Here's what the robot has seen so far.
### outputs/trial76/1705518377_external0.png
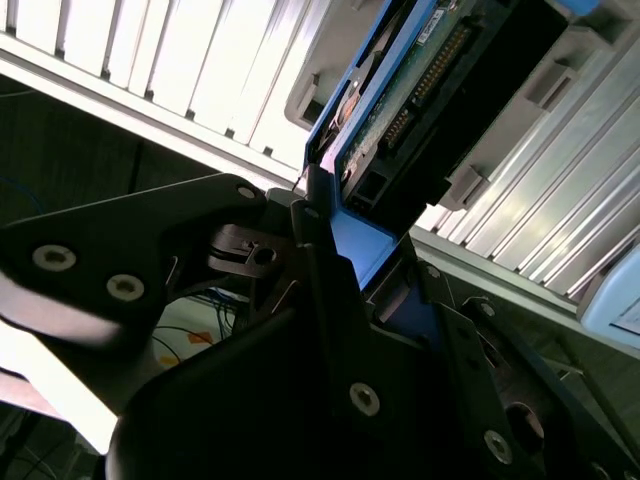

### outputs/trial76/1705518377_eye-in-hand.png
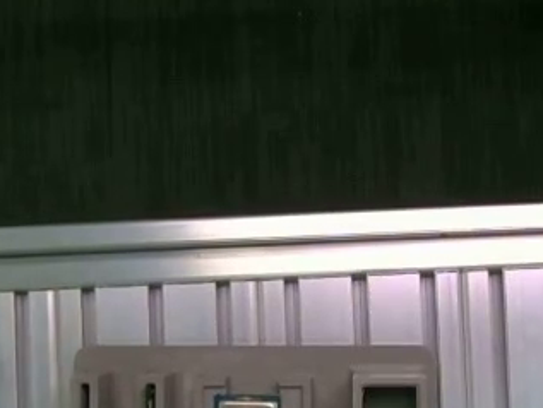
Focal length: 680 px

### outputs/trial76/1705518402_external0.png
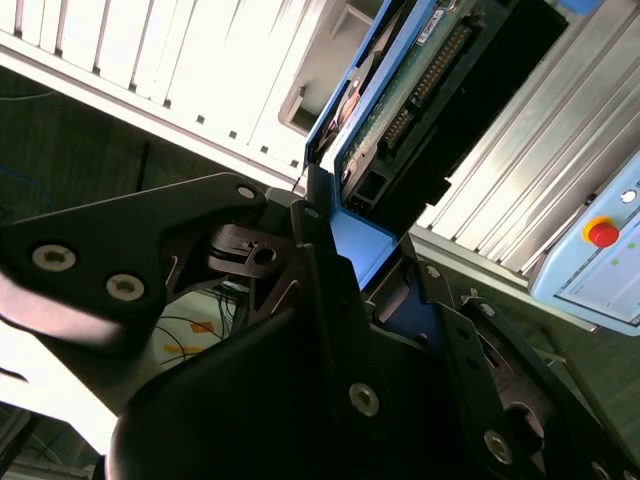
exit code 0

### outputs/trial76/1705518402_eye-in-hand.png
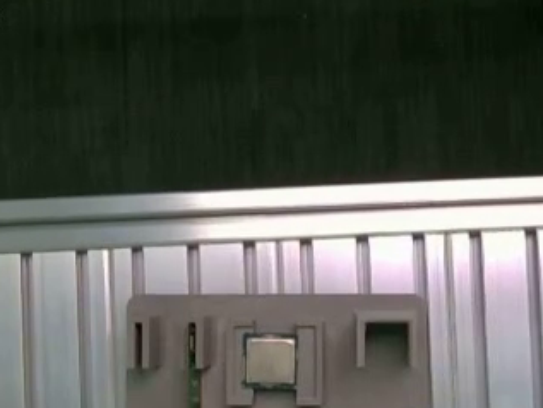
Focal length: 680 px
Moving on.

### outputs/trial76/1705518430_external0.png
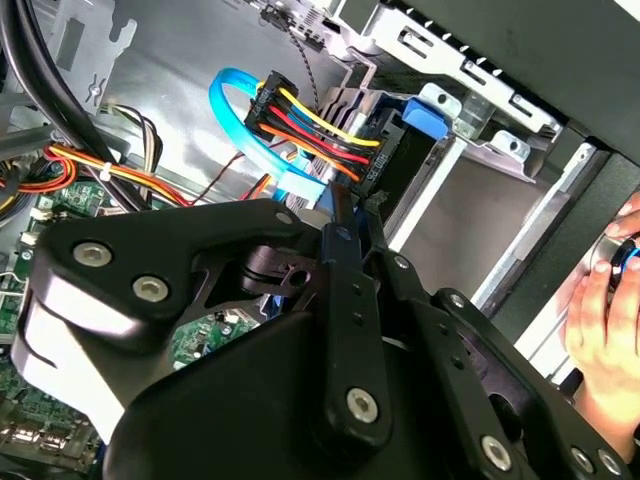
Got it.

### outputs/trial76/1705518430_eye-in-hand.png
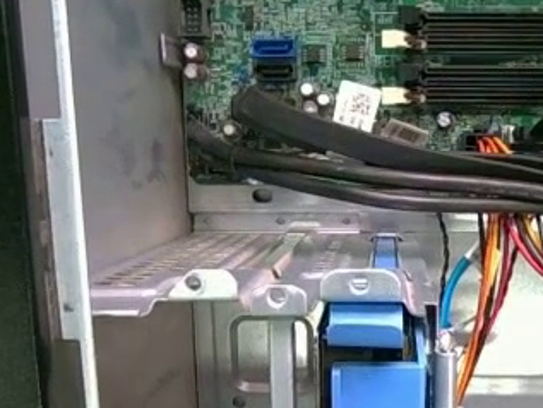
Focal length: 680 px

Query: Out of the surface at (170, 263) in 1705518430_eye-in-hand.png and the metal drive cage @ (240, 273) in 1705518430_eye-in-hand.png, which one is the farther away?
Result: surface at (170, 263) in 1705518430_eye-in-hand.png
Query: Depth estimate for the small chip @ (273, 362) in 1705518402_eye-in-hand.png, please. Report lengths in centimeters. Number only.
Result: 45
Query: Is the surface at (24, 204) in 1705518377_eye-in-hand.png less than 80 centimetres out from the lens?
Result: no
